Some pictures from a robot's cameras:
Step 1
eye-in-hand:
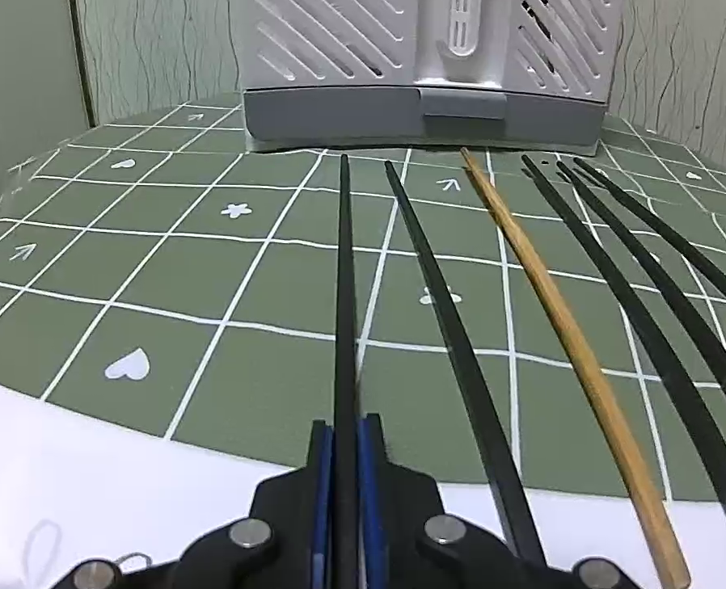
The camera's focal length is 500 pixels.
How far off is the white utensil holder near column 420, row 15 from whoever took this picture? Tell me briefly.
Estimated at 25.4 cm.
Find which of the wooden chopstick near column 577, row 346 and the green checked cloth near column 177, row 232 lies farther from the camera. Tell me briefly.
The green checked cloth is further.
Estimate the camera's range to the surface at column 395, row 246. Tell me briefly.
About 20.4 cm.
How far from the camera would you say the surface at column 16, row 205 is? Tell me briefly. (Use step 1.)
It's 23.8 cm away.
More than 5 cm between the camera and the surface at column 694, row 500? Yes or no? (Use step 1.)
Yes.
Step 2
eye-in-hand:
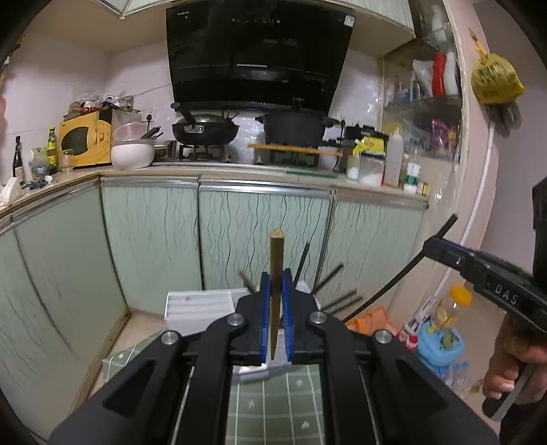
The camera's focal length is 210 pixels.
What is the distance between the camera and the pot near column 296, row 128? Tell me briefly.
Around 80.9 cm.
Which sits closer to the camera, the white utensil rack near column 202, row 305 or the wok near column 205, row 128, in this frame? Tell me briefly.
The white utensil rack, I think.
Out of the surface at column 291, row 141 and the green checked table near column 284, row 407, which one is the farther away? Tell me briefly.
The surface at column 291, row 141 is more distant.
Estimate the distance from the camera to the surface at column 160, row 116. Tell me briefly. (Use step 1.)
Depth: 36.2 cm.
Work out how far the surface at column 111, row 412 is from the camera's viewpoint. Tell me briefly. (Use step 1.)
It's 13.1 cm away.
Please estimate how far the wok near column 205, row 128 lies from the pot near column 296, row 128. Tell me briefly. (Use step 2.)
About 37.5 cm apart.
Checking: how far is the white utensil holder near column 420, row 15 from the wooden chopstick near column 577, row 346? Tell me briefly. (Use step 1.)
About 20.7 cm apart.
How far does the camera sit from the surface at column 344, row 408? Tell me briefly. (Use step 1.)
Close to 13.5 cm.
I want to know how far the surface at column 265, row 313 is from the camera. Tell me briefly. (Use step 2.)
Roughly 8.4 cm from the viewpoint.
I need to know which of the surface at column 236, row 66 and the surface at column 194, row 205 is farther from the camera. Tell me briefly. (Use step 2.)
Farther: the surface at column 236, row 66
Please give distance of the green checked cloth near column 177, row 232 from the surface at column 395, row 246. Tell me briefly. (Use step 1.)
roughly 9.8 cm
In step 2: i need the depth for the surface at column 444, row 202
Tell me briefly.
Approximately 58.8 cm.
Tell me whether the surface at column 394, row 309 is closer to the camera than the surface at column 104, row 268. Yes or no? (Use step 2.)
No.
